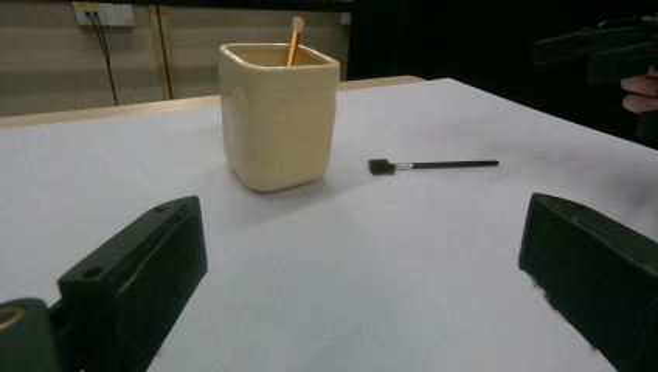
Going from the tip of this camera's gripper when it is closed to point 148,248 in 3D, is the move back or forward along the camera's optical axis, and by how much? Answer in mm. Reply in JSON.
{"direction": "back", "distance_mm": 48}

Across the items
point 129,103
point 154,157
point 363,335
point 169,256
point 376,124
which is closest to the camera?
point 169,256

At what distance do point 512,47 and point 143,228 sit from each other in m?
1.312

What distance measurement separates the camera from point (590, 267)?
66mm

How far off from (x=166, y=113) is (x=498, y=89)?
1.141 metres

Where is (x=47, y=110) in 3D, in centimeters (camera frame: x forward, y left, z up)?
(117.0, 98.9, 26.4)

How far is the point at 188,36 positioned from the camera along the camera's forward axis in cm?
136.4

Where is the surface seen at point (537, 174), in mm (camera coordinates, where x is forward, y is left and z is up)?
(384, -239, 13)

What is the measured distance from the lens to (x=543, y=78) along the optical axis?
3.449 ft

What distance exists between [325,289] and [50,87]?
1.392 meters

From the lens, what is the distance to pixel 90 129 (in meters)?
0.361

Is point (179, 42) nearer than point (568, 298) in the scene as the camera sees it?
No

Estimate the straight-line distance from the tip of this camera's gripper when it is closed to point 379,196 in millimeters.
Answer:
204

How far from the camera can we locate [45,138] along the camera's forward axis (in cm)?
33.6

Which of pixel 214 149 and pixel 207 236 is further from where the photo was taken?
pixel 214 149

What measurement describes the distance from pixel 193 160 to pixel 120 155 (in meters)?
0.069

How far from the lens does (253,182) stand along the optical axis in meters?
0.284

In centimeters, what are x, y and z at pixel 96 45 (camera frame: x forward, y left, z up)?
(117.6, 82.0, 49.5)

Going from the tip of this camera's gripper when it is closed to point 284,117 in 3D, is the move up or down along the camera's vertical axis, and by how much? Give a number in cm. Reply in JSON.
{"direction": "up", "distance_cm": 6.0}

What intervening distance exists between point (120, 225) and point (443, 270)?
23.8 centimetres

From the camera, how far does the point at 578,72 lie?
0.968 metres

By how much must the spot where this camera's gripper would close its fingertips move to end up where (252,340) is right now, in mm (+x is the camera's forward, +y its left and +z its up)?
(69, 52, -76)

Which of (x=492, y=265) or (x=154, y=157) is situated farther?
(x=154, y=157)

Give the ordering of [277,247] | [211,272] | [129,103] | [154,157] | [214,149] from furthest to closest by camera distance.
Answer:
[129,103]
[214,149]
[154,157]
[277,247]
[211,272]

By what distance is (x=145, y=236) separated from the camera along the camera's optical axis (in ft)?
0.219

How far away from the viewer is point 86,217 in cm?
24.8

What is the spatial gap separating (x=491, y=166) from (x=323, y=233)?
238 millimetres
